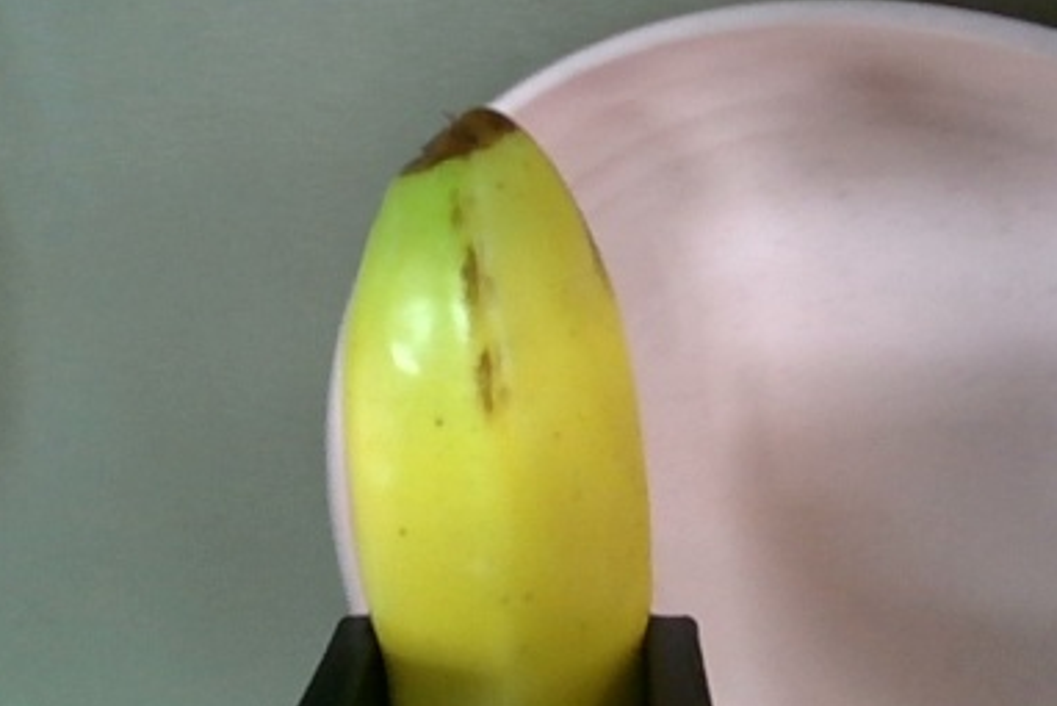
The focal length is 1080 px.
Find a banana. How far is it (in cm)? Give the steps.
Position in the image: (507, 499)
Endpoints: (354, 539), (649, 520)
Size in pixels = sqrt((649 - 354)^2 + (539 - 520)^2) = 296 px
True size: about 3.7 cm
Depth = focal length * true size / size in pixels = 1080 * 3.7 / 296 = 13.5 cm
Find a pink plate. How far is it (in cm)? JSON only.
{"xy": [1025, 441], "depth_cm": 15.6}
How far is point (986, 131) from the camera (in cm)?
14.3
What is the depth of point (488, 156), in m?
0.122
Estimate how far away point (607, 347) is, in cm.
13.1
